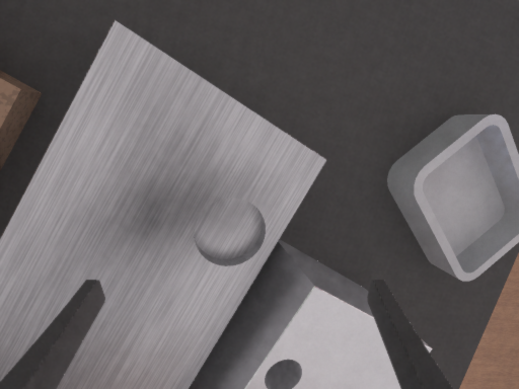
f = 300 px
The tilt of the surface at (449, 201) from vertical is 90°.
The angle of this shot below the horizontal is 70°.
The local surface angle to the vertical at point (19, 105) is 0°.
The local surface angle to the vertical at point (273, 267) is 0°.
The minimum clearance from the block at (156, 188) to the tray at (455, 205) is 81mm.
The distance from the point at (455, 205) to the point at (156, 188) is 252mm.
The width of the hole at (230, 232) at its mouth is 43mm.
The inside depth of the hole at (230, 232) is 10mm.
